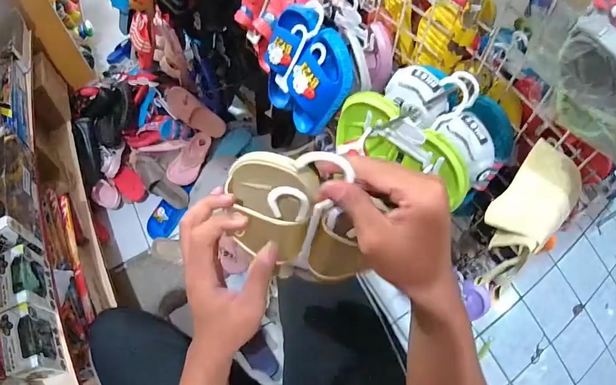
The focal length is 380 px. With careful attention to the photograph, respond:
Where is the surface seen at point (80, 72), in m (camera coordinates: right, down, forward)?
(-0.949, -0.503, 1.344)

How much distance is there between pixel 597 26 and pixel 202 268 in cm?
38.2

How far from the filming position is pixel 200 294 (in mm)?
329

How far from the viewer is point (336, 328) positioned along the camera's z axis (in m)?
0.547

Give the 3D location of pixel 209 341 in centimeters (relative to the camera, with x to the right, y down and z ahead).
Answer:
(-9.2, 14.1, 33.3)

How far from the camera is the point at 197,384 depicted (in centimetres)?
33.6

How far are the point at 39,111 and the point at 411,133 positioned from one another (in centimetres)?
136.6

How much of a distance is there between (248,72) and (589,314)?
4.707ft

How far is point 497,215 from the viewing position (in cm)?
42.0

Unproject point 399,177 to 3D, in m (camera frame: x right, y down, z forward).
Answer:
(0.065, -0.011, 0.266)

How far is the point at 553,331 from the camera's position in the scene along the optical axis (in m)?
1.030

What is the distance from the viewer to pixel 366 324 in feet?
1.777

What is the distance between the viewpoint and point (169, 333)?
0.383 meters

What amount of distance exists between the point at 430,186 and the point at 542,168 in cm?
25.9

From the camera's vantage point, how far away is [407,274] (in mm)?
271

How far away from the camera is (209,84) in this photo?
3.634 feet
